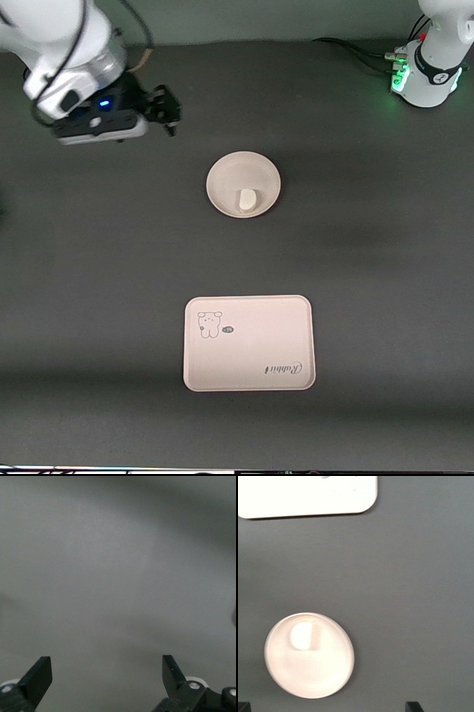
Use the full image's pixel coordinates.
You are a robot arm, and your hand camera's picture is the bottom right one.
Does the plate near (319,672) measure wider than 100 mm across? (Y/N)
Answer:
Y.
